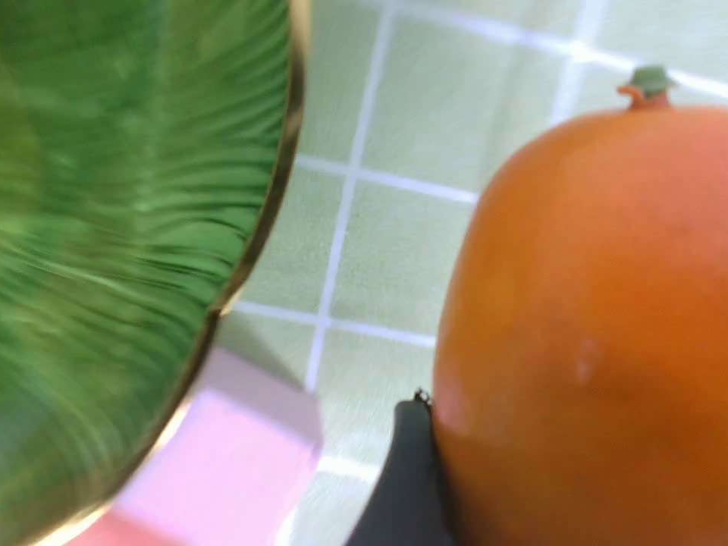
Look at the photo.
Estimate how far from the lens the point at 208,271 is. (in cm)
14.3
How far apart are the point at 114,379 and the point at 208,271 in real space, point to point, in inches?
1.3
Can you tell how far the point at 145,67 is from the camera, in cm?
14.4
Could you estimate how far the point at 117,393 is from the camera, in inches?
5.8
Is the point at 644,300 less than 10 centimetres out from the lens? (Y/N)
Y
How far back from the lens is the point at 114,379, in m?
0.149
